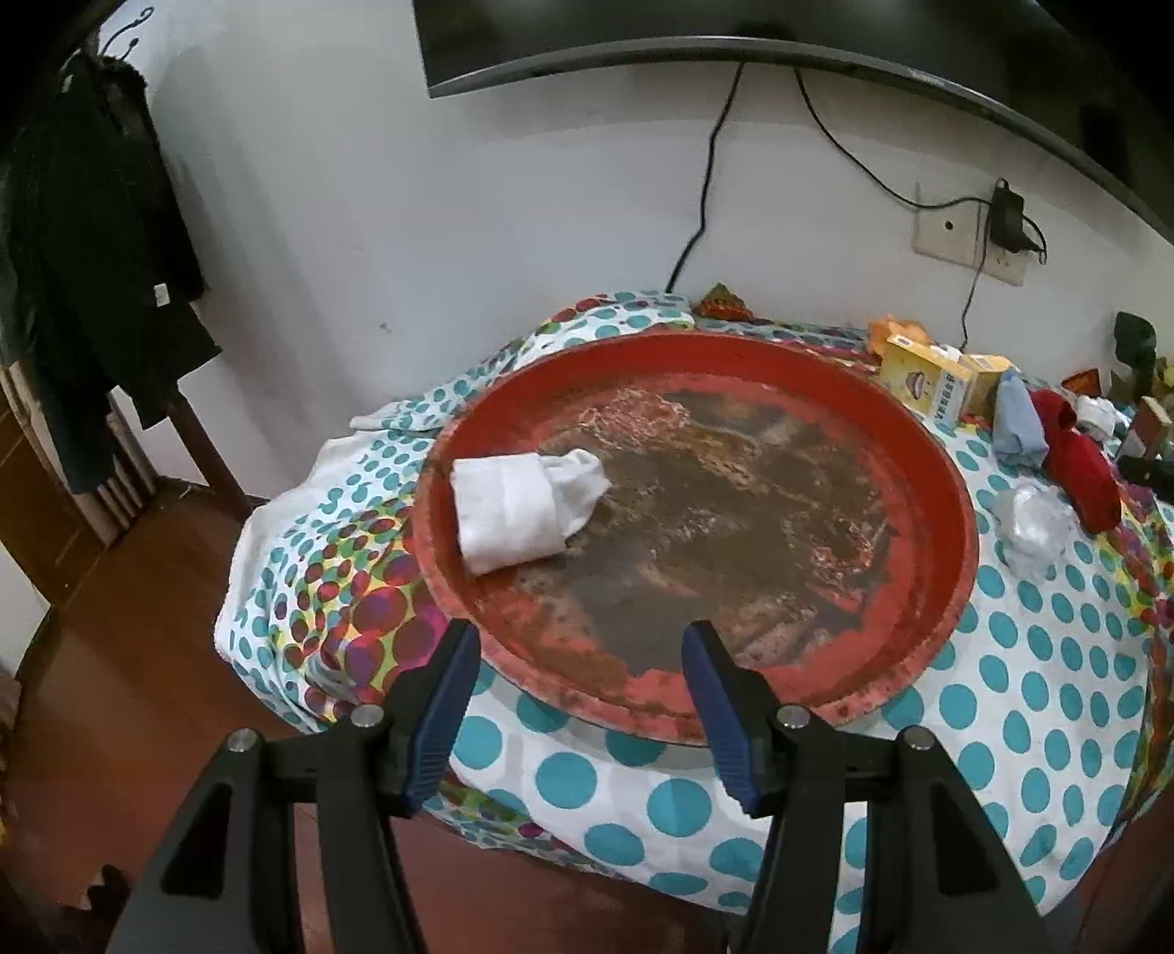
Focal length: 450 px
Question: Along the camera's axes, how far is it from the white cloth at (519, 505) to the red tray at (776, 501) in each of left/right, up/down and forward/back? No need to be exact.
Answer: 149 millimeters right, 2 millimeters up and 38 millimeters forward

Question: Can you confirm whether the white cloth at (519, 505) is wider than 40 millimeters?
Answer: Yep

